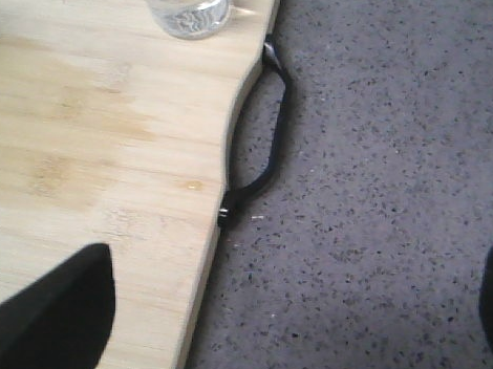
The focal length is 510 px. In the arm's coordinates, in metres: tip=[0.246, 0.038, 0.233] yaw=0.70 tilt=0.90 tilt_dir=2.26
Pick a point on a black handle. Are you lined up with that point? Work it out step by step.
Black handle: pixel (238, 196)
Going straight down, the gripper lands at: (307, 356)
Error right in the picture ~ -0.031 m
Error up in the picture ~ 0.069 m
Picture right, in the arm's axes = (cos(yaw), sin(yaw)) = (cos(0.70), sin(0.70)) = (0.765, 0.644)
Picture up, in the arm's axes = (-sin(yaw), cos(yaw)) = (-0.644, 0.765)
Move = error right * picture right + error up * picture up = -0.031 * (0.765, 0.644) + 0.069 * (-0.644, 0.765) = (-0.068, 0.033) m
Target = tip + move = (0.246, 0.038) + (-0.068, 0.033) = (0.178, 0.071) m
Length of the move = sqrt((-0.068)**2 + 0.033**2) = 0.076 m
Lined up (within 0.02 m)? 0.076 >= 0.02, so no
